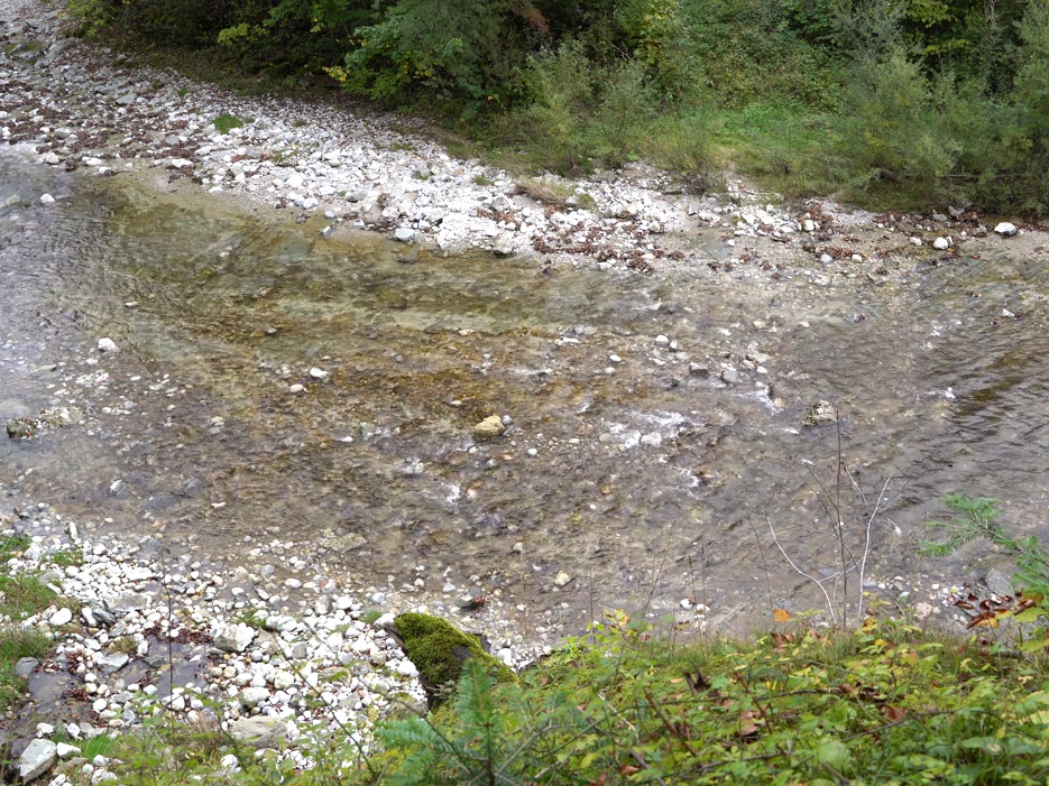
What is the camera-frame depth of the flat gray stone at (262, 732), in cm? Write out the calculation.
Edges: (229, 732), (287, 732)
Physical span across the view ≈ 28.1 cm
Span in pixels = 287 − 229 = 58 px
Focal length ≈ 920 px
Distance from the camera = focal length × physical span ÷ span in pixels = 920 × 28.1 ÷ 58 = 445.7 cm
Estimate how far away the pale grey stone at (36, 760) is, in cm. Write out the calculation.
Edges: (51, 741), (20, 781)
Physical span across the view ≈ 22.7 cm
Span in pixels = √((51 − 20)² + (781 − 741)²) = 51 px
Distance from the camera = focal length × physical span ÷ span in pixels = 920 × 22.7 ÷ 51 = 409.5 cm
